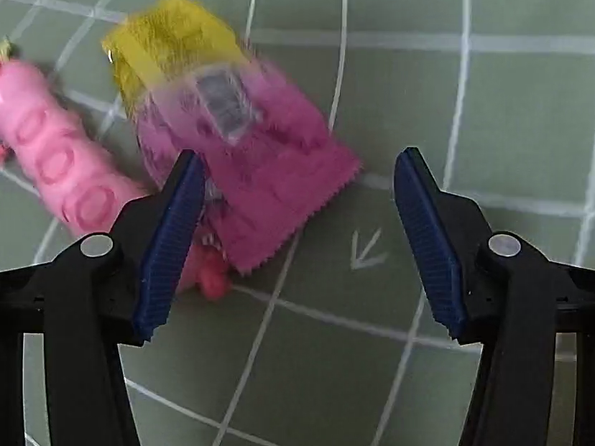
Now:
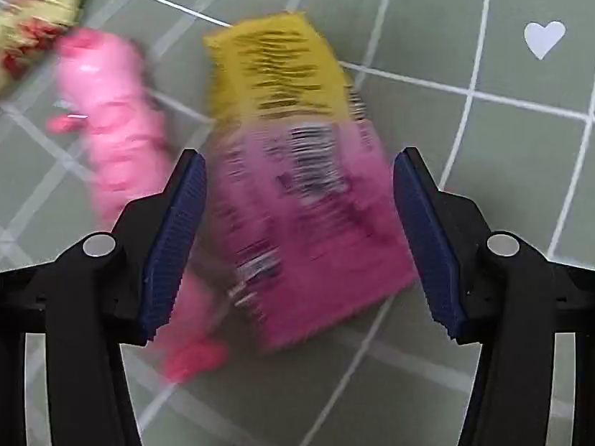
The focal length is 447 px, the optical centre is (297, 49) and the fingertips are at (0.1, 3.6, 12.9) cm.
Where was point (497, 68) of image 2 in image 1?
[365, 12]
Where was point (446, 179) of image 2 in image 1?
[333, 128]
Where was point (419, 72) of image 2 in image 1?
[294, 29]
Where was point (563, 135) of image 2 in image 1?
[440, 68]
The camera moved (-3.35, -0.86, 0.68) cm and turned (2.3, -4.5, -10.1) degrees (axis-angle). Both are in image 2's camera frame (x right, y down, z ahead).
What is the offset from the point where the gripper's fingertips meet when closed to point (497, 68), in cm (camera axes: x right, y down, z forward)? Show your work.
Same point in image 1: (365, 12)
Lens distortion: too large to triangulate
Estimated depth ≈ 14.6 cm
Right of the camera ≈ 7.1 cm
Down from the camera ≈ 0.7 cm
From the fingertips = (right, down, depth) - fingertips = (7.1, 0.7, 14.6) - (0.1, 3.6, 12.9) = (7.0, -2.9, 1.7) cm
Between the fingers? no
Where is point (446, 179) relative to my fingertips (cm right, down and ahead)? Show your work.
Same point in image 1: (333, 128)
Lens distortion: too large to triangulate
Estimated depth ≈ 14.5 cm
Right of the camera ≈ 5.2 cm
Down from the camera ≈ 4.5 cm
From the fingertips = (right, down, depth) - fingertips = (5.2, 4.5, 14.5) - (0.1, 3.6, 12.9) = (5.1, 0.9, 1.6) cm
Between the fingers? no
